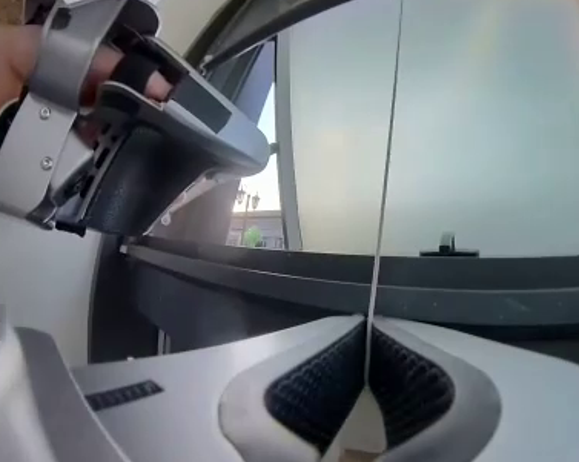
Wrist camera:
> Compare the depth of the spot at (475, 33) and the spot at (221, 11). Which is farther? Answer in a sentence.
Looking at the spot at (475, 33) and the spot at (221, 11), the one further back is the spot at (221, 11).
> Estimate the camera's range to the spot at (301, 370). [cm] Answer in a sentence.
From where the picture was taken, the spot at (301, 370) is about 7.4 cm away.
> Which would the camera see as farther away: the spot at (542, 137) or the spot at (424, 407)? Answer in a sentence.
When the spot at (542, 137) and the spot at (424, 407) are compared by camera distance, the farther is the spot at (542, 137).
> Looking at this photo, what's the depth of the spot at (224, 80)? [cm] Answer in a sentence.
The camera depth at the spot at (224, 80) is 46.9 cm.
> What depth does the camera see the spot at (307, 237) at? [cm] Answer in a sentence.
The spot at (307, 237) has a depth from the camera of 62.0 cm.
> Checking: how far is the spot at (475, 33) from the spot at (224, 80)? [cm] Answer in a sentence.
Between the spot at (475, 33) and the spot at (224, 80), the distance is 55.5 cm.
